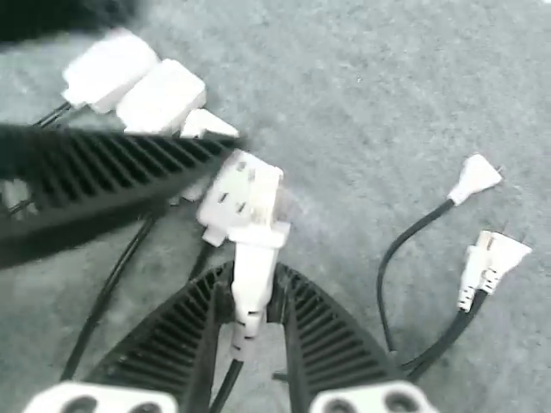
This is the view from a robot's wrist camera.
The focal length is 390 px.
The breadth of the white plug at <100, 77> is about 3 centimetres.
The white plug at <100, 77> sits 23 centimetres from the camera.
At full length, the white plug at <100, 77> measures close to 6 centimetres.
